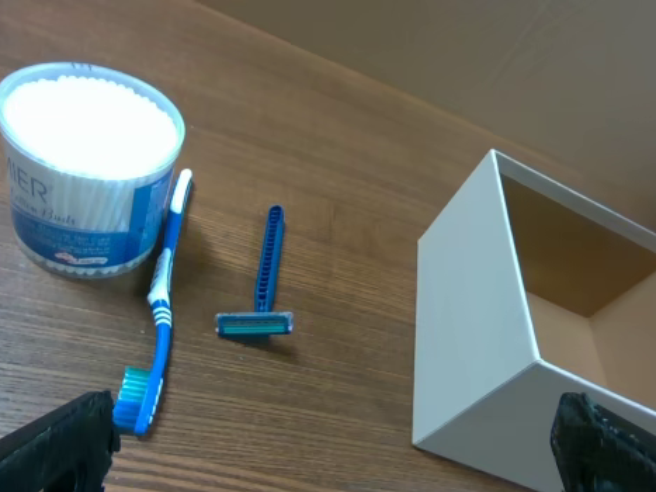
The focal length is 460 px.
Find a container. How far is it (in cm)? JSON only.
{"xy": [84, 217], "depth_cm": 21.3}
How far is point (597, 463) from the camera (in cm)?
7.9
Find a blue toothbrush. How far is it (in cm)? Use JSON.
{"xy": [141, 388], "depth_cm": 21.6}
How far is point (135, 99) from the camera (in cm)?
23.9
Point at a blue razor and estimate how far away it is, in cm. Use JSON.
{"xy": [240, 325], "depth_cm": 25.6}
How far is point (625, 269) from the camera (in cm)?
38.1
